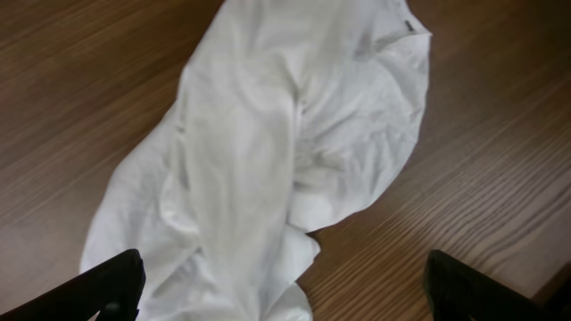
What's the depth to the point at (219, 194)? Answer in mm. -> ~292 mm.
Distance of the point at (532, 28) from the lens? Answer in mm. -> ~390 mm.
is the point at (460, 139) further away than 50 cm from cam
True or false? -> False.
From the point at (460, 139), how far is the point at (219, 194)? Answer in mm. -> ~301 mm.
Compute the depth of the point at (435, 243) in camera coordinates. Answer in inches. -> ~13.8 in.
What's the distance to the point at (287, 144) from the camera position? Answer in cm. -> ~30.2 cm.
